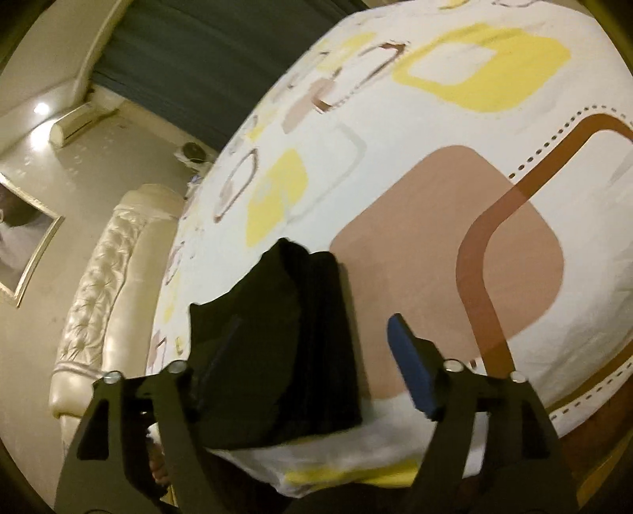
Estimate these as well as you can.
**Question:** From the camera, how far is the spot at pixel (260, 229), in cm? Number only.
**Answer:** 42.7

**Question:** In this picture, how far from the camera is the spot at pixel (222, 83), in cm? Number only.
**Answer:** 215.2

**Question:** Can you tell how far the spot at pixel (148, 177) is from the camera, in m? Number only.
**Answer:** 2.013

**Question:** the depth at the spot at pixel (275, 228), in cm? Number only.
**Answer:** 38.1

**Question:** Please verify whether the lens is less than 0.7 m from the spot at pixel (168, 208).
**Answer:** nope

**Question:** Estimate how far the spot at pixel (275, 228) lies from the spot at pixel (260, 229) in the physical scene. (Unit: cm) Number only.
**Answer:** 6.0

